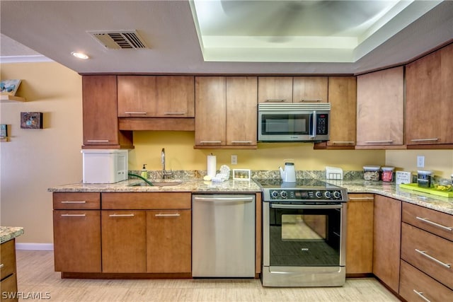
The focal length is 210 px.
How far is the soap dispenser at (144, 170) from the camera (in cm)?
266.6
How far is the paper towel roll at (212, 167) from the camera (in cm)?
254.9
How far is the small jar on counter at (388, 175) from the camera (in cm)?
250.2
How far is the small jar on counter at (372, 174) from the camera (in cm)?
256.6
